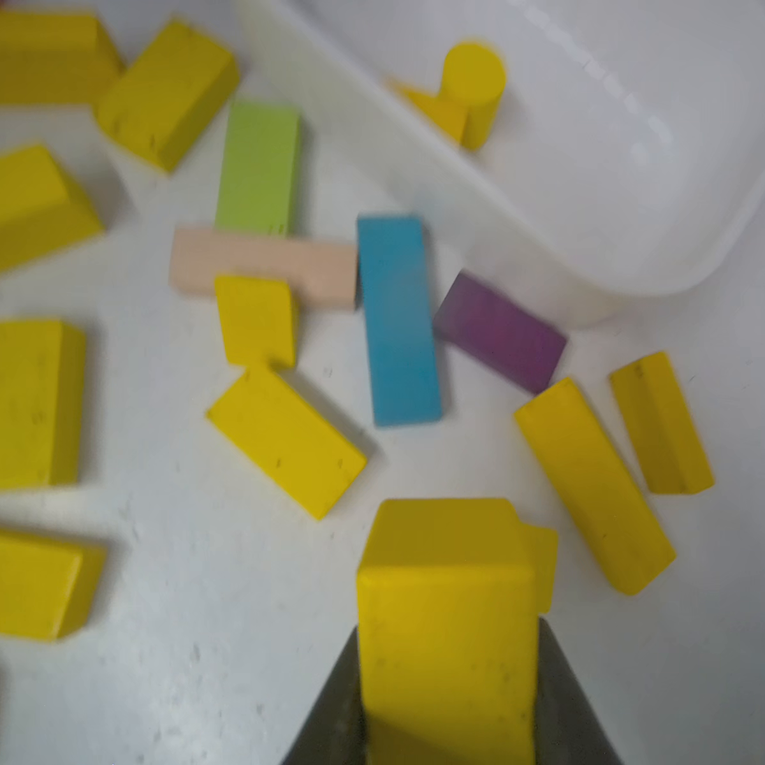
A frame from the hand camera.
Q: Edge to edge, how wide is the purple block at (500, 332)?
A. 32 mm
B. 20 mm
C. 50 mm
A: A. 32 mm
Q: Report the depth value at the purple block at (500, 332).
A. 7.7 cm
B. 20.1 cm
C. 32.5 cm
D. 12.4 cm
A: B. 20.1 cm
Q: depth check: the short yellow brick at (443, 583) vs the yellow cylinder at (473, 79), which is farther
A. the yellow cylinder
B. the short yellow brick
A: A. the yellow cylinder
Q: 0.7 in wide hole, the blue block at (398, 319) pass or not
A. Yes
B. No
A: B. No
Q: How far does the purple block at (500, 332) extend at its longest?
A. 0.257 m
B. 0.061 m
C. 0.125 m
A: B. 0.061 m
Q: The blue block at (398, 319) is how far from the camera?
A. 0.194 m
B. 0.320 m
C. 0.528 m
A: A. 0.194 m
